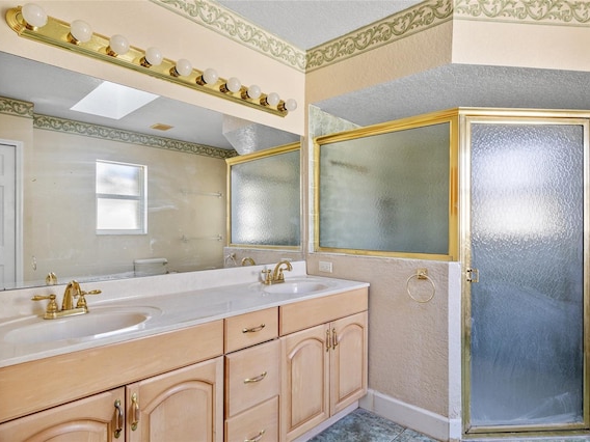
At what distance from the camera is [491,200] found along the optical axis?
205cm

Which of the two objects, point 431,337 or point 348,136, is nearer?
point 431,337

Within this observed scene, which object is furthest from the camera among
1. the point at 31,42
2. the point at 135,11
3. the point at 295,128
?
the point at 295,128

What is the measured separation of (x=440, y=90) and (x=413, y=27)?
1.43ft

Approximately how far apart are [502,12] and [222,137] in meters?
1.68

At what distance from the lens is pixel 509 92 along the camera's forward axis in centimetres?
232

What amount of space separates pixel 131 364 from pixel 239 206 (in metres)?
1.25

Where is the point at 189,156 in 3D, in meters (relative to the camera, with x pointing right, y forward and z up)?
(-0.59, 2.09, 0.37)

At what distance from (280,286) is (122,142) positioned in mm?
1196

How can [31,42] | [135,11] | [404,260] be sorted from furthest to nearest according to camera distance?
[404,260] → [135,11] → [31,42]

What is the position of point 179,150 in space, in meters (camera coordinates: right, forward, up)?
(-0.63, 2.03, 0.38)

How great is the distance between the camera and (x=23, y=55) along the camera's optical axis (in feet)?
4.95

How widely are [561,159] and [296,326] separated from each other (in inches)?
67.4

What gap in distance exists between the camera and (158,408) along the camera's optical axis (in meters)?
1.32

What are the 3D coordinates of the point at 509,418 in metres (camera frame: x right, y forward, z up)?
(1.21, 2.06, -1.12)

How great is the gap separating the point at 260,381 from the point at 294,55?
2.14 metres

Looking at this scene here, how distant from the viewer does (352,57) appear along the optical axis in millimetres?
2433

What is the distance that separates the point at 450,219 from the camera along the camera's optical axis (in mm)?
2049

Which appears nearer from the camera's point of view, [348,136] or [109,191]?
[109,191]

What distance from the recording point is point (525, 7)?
194cm

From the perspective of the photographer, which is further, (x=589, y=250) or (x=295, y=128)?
(x=295, y=128)

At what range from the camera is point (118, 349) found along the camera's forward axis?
1.23 m

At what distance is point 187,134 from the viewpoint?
2.08 meters
